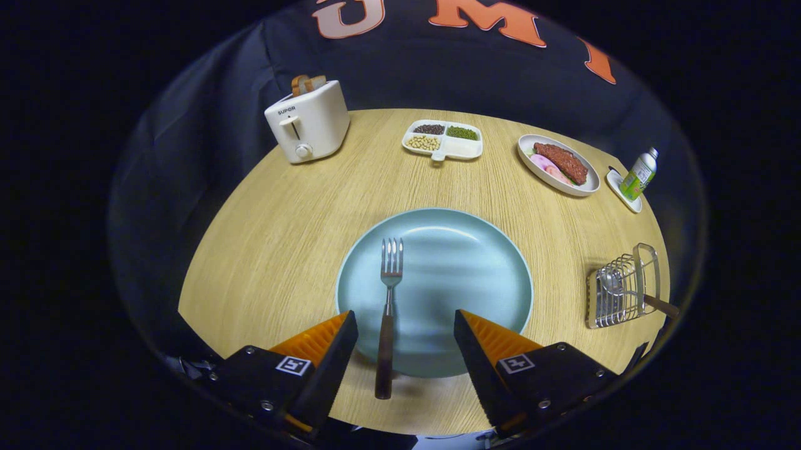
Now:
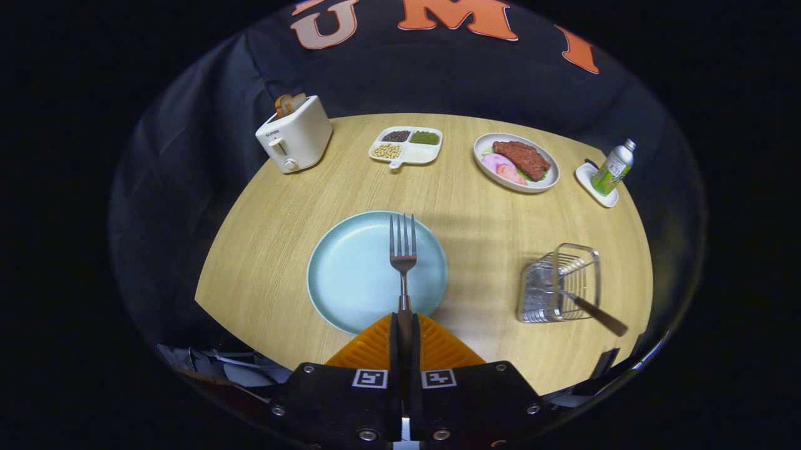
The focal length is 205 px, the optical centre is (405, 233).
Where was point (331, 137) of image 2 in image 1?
[350, 128]
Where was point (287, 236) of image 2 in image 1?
[298, 239]
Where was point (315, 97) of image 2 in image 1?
[336, 82]
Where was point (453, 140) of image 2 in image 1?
[490, 138]
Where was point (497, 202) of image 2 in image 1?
[551, 205]
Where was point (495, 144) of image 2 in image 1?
[536, 145]
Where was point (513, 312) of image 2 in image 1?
[583, 320]
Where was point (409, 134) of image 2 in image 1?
[443, 128]
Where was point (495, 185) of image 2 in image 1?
[545, 187]
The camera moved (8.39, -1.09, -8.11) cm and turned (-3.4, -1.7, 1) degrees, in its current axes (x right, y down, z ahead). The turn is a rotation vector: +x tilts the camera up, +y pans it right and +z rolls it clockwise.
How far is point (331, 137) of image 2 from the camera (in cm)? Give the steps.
Match in image 1: (350, 128)
Lens distortion: too large to triangulate
Depth ≈ 53.5 cm
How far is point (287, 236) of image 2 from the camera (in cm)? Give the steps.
Match in image 1: (298, 239)
Lens distortion: too large to triangulate
Depth ≈ 35.4 cm
